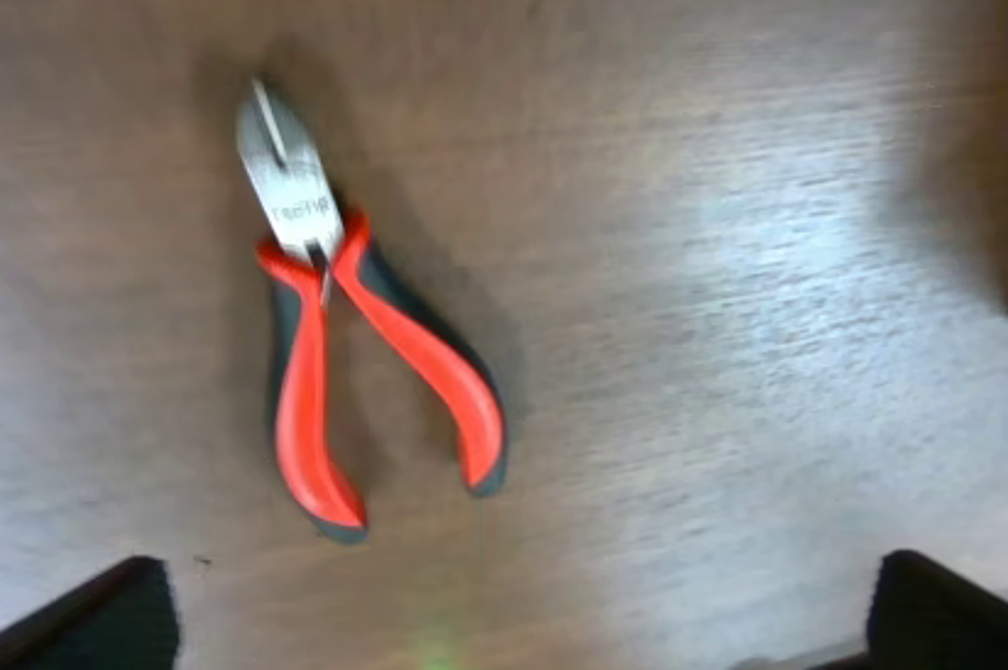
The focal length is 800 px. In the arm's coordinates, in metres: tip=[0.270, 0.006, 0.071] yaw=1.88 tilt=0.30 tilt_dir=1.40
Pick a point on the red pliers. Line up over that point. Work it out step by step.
Red pliers: pixel (321, 253)
Going straight down, the gripper lands at: (414, 252)
Offset right in the image ~ -0.018 m
Offset up in the image ~ 0.008 m
Image right, in the arm's axes = (cos(yaw), sin(yaw)) = (cos(1.88), sin(1.88)) = (-0.304, 0.953)
Image up, in the arm's axes = (-sin(yaw), cos(yaw)) = (-0.953, -0.304)
Move = offset right * image right + offset up * image up = -0.018 * (-0.304, 0.953) + 0.008 * (-0.953, -0.304) = (-0.002, -0.020) m
Target = tip + move = (0.270, 0.006) + (-0.002, -0.020) = (0.268, -0.014) m
Distance to move = sqrt((-0.002)**2 + (-0.020)**2) = 0.02010 m
Lined up before the move (within 0.02 m)? 0.02010 >= 0.02, so no
